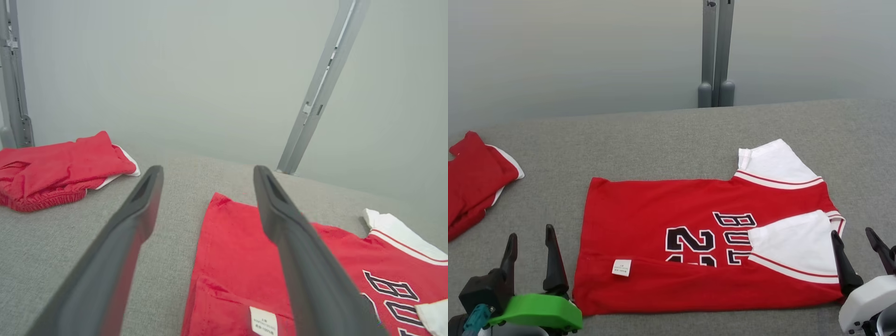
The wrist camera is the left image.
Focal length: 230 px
3D dist point 389,61 to point 301,102 = 27.2cm.
camera range to the jersey at pixel 235,261 = 28.8cm.
dist the red shorts at pixel 53,173 to the jersey at pixel 235,261 = 27.3cm.
farther from lens, point 178,66 or point 54,164 = Point 178,66.
far object the red shorts at pixel 53,173 vs point 301,102 = Point 301,102.
